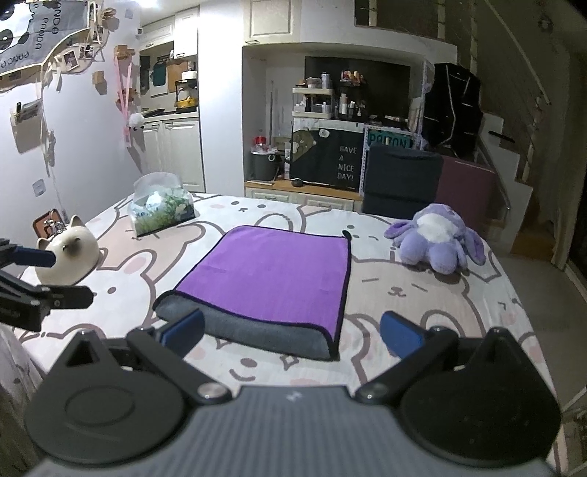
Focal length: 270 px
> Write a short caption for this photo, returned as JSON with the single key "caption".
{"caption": "A robot's view of a table with a spread-out cloth, a soft toy and a clear plastic bag, with a kitchenette behind"}
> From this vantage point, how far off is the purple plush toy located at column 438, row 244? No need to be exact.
0.5 m
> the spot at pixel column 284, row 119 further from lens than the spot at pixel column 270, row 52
yes
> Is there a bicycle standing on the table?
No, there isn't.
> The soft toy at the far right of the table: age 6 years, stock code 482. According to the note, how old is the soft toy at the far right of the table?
The soft toy is 6 years old.
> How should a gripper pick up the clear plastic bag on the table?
Pinch the bag gently near its top and lift it slowly so that it doesn't tear or spill.
